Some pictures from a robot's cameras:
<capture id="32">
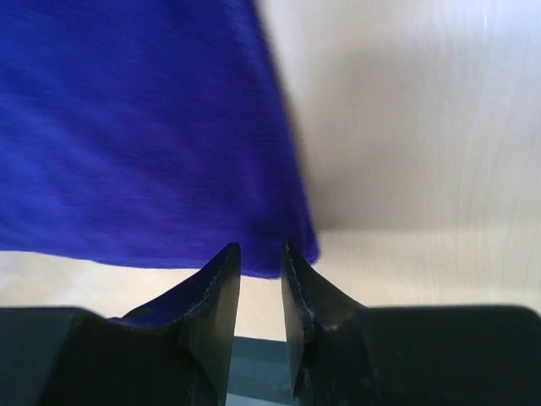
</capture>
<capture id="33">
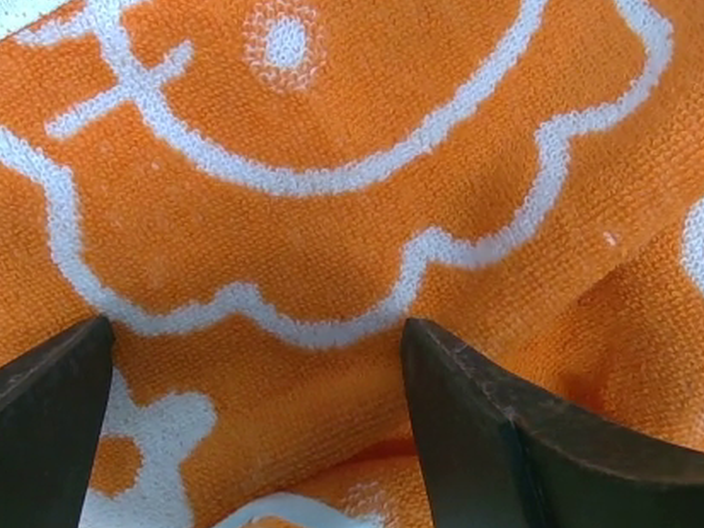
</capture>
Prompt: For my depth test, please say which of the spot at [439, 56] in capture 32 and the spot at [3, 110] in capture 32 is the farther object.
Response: The spot at [3, 110] in capture 32.

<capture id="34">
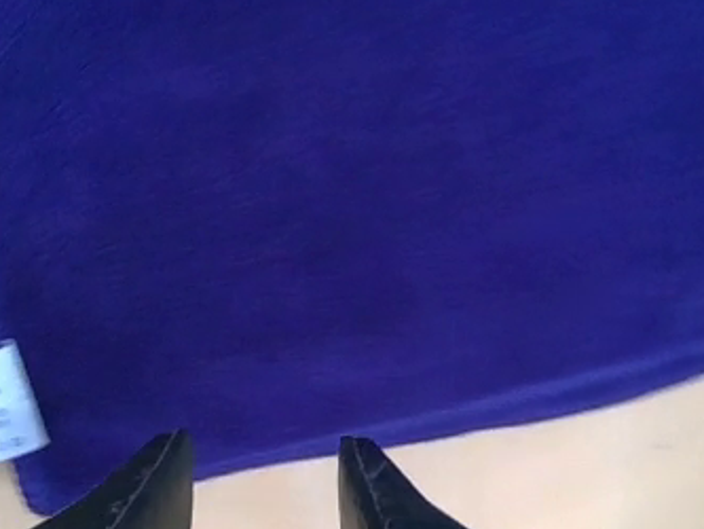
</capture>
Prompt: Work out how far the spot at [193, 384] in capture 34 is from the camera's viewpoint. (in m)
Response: Roughly 0.173 m.

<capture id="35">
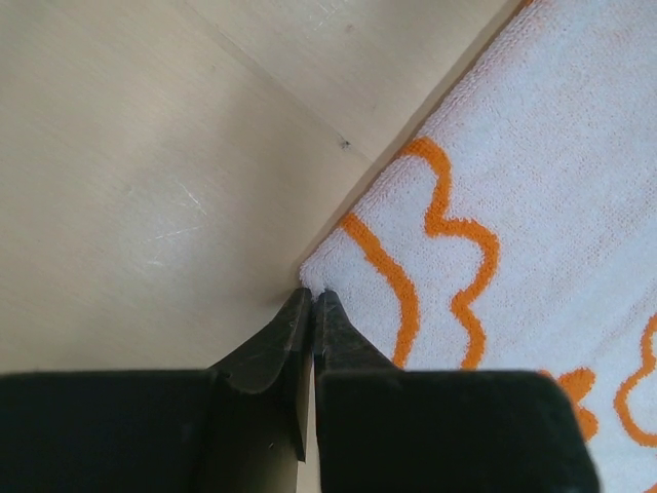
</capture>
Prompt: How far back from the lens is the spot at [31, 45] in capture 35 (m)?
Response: Roughly 0.112 m.

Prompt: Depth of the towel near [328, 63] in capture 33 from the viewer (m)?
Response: Roughly 0.139 m.

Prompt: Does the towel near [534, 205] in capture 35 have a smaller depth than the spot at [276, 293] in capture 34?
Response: Yes.

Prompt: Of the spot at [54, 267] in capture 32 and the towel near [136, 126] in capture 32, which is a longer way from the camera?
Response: The spot at [54, 267] in capture 32.

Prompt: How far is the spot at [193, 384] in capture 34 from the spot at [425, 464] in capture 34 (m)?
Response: Roughly 0.070 m.

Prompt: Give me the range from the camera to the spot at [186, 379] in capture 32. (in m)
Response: Roughly 0.063 m.

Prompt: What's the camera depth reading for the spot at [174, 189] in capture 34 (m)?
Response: Roughly 0.159 m.

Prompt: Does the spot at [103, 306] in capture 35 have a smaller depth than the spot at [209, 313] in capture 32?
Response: No.

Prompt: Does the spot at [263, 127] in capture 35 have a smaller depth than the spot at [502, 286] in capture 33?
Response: Yes.

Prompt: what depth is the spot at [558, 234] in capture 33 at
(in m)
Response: Roughly 0.149 m.

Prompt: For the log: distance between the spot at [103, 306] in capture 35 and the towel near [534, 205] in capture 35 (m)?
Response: Roughly 0.156 m.

